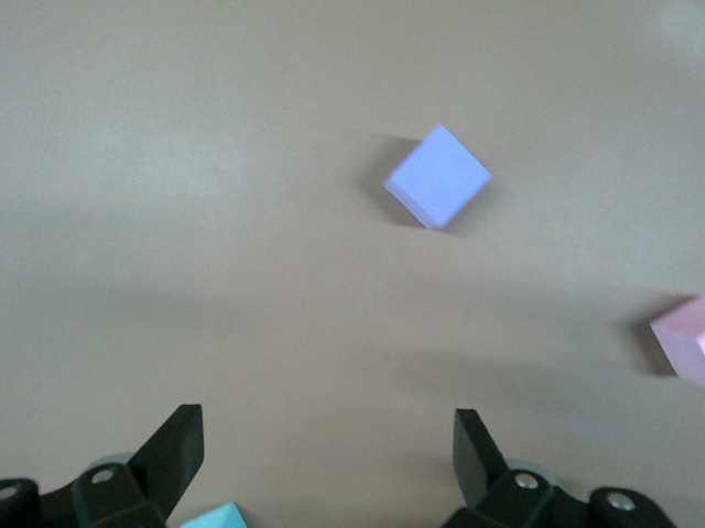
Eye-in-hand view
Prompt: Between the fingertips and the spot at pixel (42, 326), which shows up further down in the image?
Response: the fingertips

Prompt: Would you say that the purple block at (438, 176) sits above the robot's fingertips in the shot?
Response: yes

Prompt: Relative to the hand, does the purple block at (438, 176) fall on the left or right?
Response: right

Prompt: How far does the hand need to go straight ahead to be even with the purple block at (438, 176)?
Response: 19.5 centimetres

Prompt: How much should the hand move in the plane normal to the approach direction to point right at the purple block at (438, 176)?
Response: right 7.8 centimetres / up 12.1 centimetres

